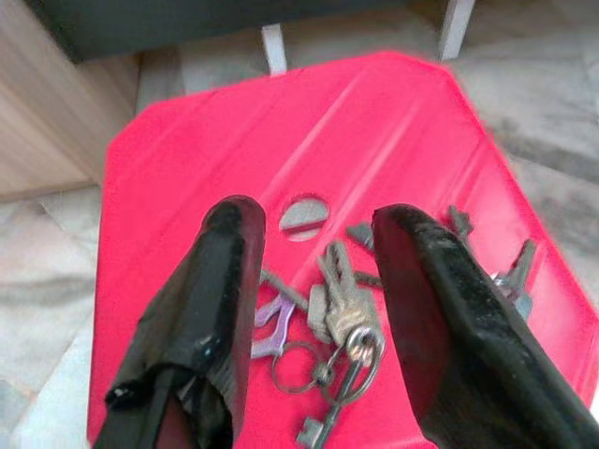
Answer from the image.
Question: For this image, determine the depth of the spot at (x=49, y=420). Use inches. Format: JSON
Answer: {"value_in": 23.9}

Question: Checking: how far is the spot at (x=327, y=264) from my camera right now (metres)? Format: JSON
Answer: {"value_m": 0.200}

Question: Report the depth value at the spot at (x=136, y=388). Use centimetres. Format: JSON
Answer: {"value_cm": 6.8}

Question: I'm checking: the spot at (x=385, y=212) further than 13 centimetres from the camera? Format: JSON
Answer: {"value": false}

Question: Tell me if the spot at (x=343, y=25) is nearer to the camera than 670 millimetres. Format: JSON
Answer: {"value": false}

